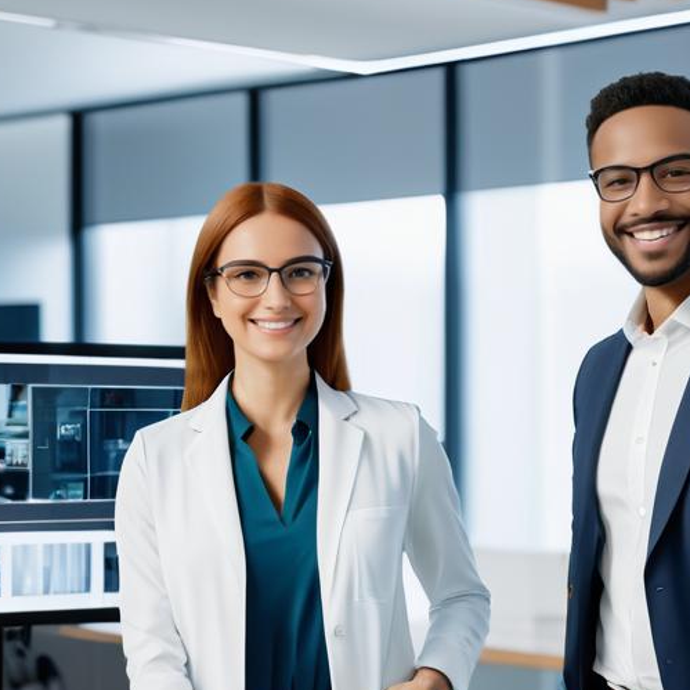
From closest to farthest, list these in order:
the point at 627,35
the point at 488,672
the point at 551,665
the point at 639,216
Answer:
1. the point at 639,216
2. the point at 551,665
3. the point at 488,672
4. the point at 627,35

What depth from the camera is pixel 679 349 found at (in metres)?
2.47

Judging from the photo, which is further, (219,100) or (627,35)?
(219,100)

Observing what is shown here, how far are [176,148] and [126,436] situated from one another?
20.3 ft

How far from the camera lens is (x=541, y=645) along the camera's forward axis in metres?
5.33

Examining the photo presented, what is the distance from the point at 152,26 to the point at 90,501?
13.6 ft

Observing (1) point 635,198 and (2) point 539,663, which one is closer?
(1) point 635,198

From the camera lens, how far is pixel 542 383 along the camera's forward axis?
8.29 m

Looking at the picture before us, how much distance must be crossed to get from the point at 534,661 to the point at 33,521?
1.65 m

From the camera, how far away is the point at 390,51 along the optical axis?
849 centimetres

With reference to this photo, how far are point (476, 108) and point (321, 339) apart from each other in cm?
599

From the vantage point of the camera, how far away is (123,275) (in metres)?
10.3

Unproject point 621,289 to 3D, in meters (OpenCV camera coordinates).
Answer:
(1.16, -0.23, 7.93)

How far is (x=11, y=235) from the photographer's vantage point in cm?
1086

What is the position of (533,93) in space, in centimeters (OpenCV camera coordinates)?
(82, -110, 835)

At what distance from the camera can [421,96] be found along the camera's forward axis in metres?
8.82

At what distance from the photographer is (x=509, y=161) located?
845cm

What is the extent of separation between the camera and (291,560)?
8.32ft

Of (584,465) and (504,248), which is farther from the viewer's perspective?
(504,248)

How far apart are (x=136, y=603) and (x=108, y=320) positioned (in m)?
7.98

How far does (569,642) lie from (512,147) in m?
6.10

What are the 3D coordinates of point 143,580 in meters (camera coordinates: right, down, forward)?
(-0.27, 0.32, 2.55)

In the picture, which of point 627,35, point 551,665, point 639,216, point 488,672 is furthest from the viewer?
point 627,35
